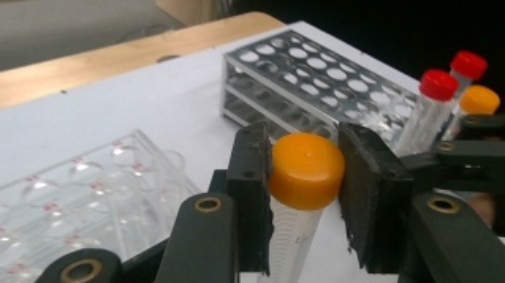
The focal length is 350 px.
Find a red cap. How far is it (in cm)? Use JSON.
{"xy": [469, 64], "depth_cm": 23.8}
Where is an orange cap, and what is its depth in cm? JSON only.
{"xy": [480, 101], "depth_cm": 21.5}
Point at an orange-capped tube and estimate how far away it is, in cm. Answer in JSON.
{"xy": [307, 160], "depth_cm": 9.0}
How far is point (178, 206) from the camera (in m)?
0.186
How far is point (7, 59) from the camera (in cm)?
152.9
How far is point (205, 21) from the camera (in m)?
1.823
